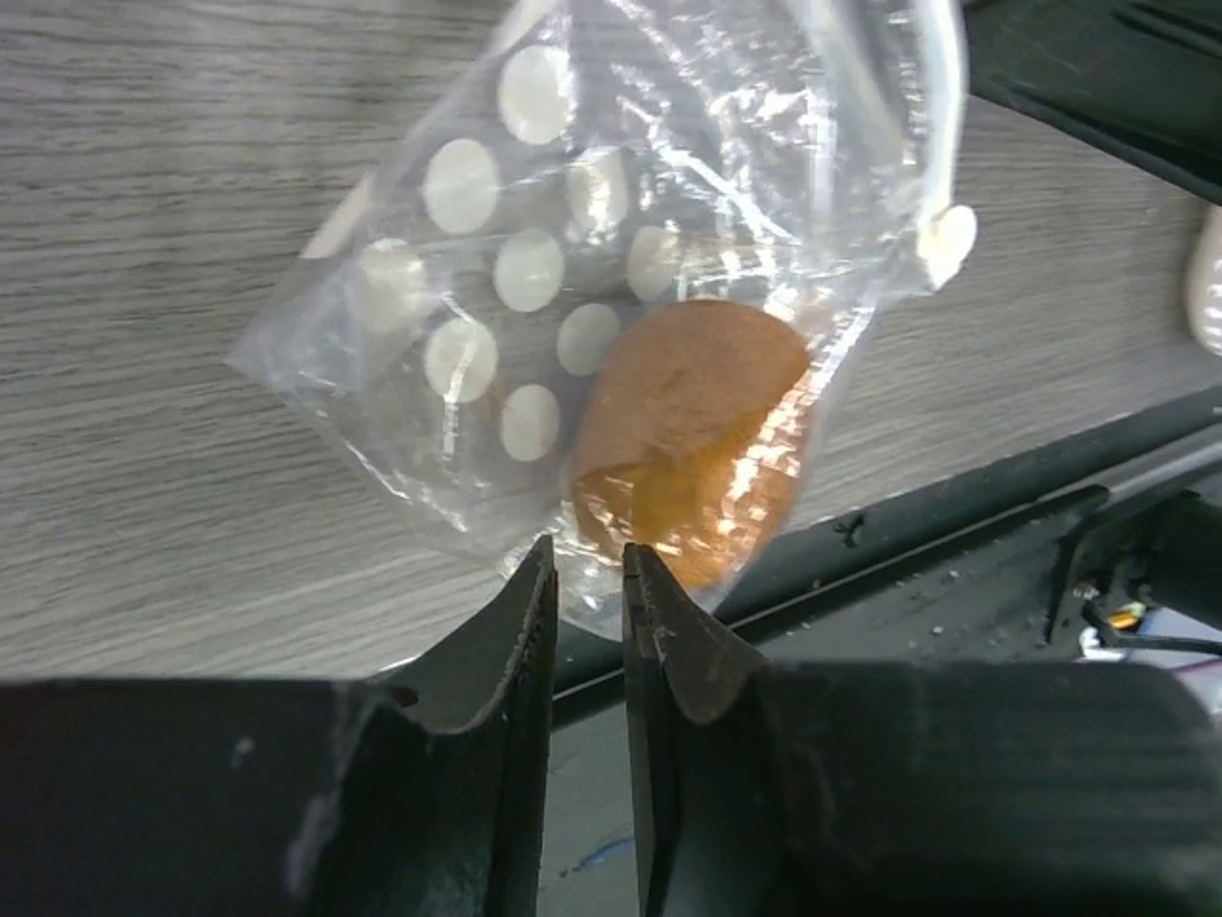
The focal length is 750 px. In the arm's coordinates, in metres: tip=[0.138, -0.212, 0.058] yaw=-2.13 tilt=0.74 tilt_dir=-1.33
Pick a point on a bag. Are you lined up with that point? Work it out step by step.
Bag: pixel (575, 323)
Spot straight below the gripper: (514, 493)
Offset right in the image ~ 0.017 m
Offset up in the image ~ 0.038 m
Image right, in the arm's axes = (cos(yaw), sin(yaw)) = (cos(-2.13), sin(-2.13)) = (-0.531, -0.848)
Image up, in the arm's axes = (-sin(yaw), cos(yaw)) = (0.848, -0.531)
Move = offset right * image right + offset up * image up = 0.017 * (-0.531, -0.848) + 0.038 * (0.848, -0.531) = (0.023, -0.035) m
Target = tip + move = (0.138, -0.212) + (0.023, -0.035) = (0.161, -0.247) m
Length of the move = sqrt(0.023**2 + (-0.035)**2) = 0.042 m
Lined up (within 0.02 m)? 0.042 >= 0.02, so no
